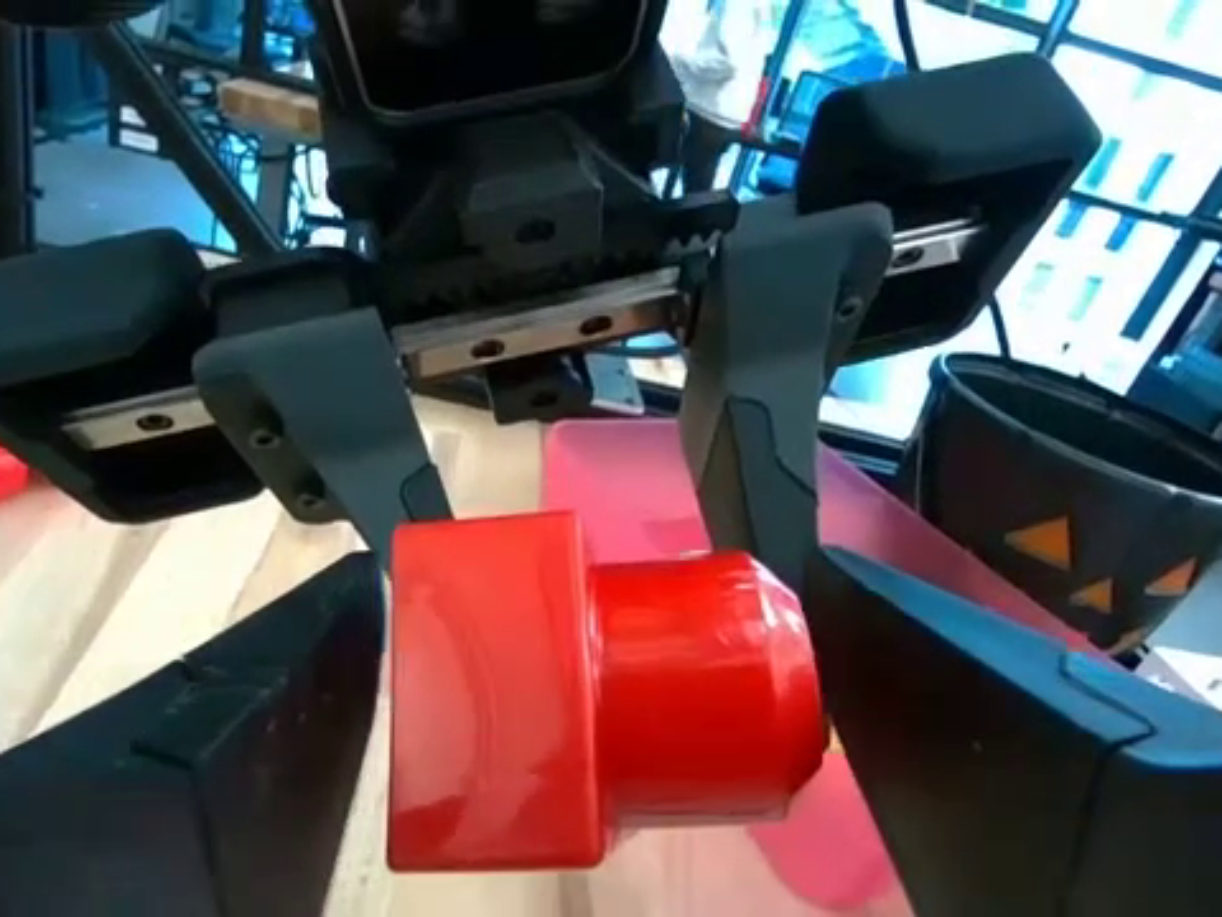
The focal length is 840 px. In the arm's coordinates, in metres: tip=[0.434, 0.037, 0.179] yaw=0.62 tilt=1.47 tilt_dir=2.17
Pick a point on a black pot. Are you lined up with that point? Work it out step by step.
Black pot: at (1101, 500)
Going straight down, the gripper lands: below the picture
Error right in the picture ≈ 0.273 m
Error up in the picture ≈ 0.245 m
Picture right, in the arm's axes = (cos(yaw), sin(yaw)) = (cos(0.62), sin(0.62)) = (0.814, 0.581)
Picture up, in the arm's axes = (-sin(yaw), cos(yaw)) = (-0.581, 0.814)
Move = error right × picture right + error up × picture up = 0.273 × (0.814, 0.581) + 0.245 × (-0.581, 0.814) = (0.080, 0.358) m
Target = tip + move = (0.434, 0.037) + (0.080, 0.358) = (0.514, 0.395) m
Distance to move = √(0.080² + 0.358²) = 0.367 m
Lined up (within 0.02 m)? 0.367 ≥ 0.02, so no
